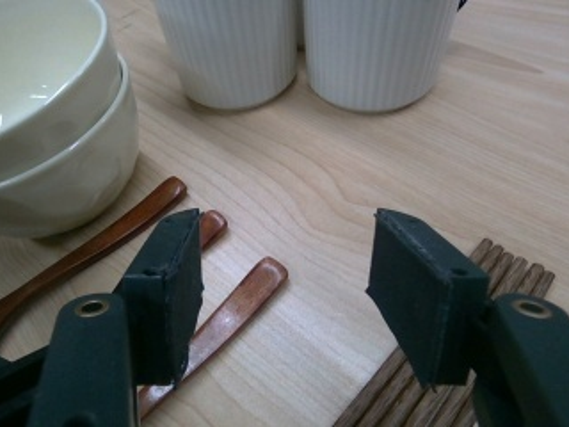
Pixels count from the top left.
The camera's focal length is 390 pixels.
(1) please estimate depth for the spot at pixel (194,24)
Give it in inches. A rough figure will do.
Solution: 8 inches.
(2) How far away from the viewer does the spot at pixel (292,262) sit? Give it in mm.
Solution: 188 millimeters.
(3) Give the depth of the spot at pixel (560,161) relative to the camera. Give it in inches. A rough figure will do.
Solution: 8 inches.
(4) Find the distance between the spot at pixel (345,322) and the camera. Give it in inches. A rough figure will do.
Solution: 7 inches.
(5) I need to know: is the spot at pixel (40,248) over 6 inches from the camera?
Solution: Yep.
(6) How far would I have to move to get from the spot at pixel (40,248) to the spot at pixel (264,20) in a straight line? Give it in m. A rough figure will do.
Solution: 0.18 meters.
